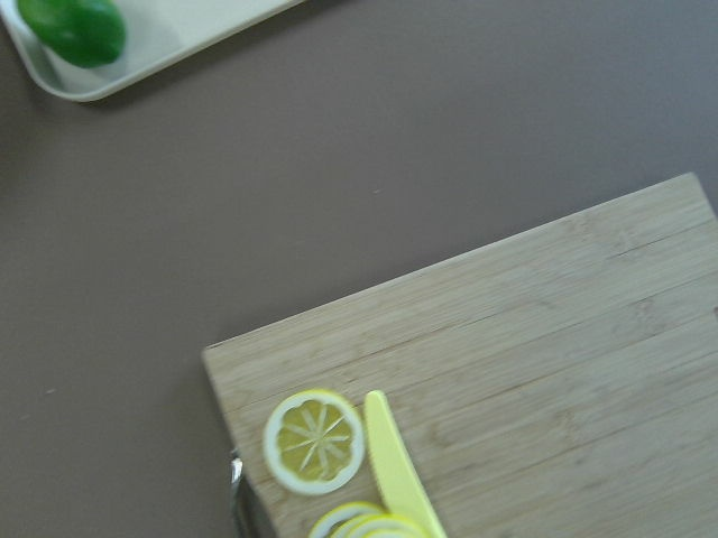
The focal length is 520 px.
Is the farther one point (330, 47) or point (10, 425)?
point (330, 47)

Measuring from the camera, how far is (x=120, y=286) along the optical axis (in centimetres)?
31.2

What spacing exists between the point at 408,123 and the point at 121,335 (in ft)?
0.721

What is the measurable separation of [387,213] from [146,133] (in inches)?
6.28

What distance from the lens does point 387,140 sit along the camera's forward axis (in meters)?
0.335

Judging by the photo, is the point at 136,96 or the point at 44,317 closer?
the point at 44,317

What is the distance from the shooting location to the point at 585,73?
1.147 ft

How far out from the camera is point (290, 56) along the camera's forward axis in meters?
0.342

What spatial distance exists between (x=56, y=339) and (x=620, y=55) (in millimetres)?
404

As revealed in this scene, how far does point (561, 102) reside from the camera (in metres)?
0.345

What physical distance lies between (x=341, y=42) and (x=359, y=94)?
40mm

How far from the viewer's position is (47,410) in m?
0.302

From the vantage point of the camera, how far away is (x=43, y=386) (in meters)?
0.304

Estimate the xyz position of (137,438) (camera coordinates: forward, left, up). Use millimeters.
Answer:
(299, 127, -96)

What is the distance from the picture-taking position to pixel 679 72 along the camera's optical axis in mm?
350

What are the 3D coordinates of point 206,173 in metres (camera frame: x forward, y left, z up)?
(0.324, 0.095, 0.061)

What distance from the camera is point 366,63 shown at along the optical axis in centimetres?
34.4

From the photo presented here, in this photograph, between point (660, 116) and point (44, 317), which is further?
point (660, 116)

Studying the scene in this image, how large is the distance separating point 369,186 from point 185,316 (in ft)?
0.450

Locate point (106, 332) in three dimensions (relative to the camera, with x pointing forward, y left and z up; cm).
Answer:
(30.8, 15.0, -3.6)

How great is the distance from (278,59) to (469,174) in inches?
5.71
